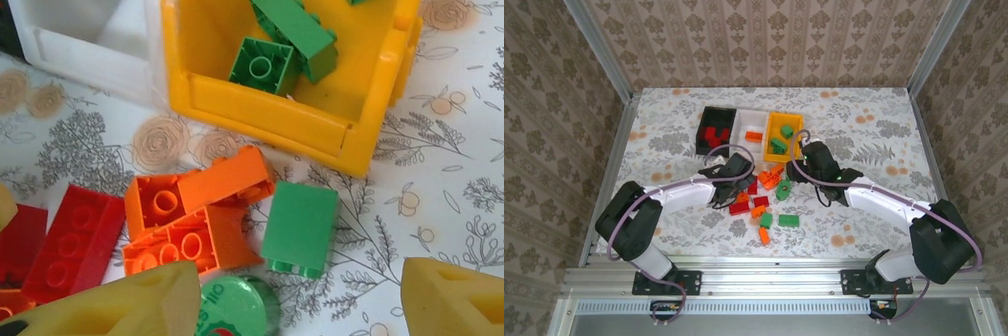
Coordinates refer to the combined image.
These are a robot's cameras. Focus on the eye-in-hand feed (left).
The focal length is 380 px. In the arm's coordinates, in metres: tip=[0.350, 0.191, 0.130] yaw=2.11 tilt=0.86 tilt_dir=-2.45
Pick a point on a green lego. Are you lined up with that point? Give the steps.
Green lego: pixel (300, 229)
Where the gripper would land, going straight down: (339, 286)
Offset right in the image ≈ -0.015 m
Offset up in the image ≈ 0.026 m
Image right, in the arm's axes = (cos(yaw), sin(yaw)) = (cos(2.11), sin(2.11)) = (-0.513, 0.858)
Image up, in the arm's axes = (-sin(yaw), cos(yaw)) = (-0.858, -0.513)
Move = offset right * image right + offset up * image up = -0.015 * (-0.513, 0.858) + 0.026 * (-0.858, -0.513) = (-0.015, -0.026) m
New position = tip + move = (0.350, 0.191) + (-0.015, -0.026) = (0.335, 0.165) m
Length of the move = sqrt((-0.015)^2 + (-0.026)^2) = 0.030 m
Lined up (within 0.02 m)? 0.030 >= 0.02, so no
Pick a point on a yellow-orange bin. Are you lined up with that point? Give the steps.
Yellow-orange bin: pixel (274, 111)
Where the gripper would land, going straight down: (339, 286)
Offset right in the image ≈ -0.025 m
Offset up in the image ≈ 0.085 m
Image right, in the arm's axes = (cos(yaw), sin(yaw)) = (cos(2.11), sin(2.11)) = (-0.513, 0.858)
Image up, in the arm's axes = (-sin(yaw), cos(yaw)) = (-0.858, -0.513)
Move = offset right * image right + offset up * image up = -0.025 * (-0.513, 0.858) + 0.085 * (-0.858, -0.513) = (-0.060, -0.065) m
New position = tip + move = (0.350, 0.191) + (-0.060, -0.065) = (0.290, 0.126) m
Length of the move = sqrt((-0.060)^2 + (-0.065)^2) = 0.088 m
Lined up (within 0.02 m)? 0.088 >= 0.02, so no
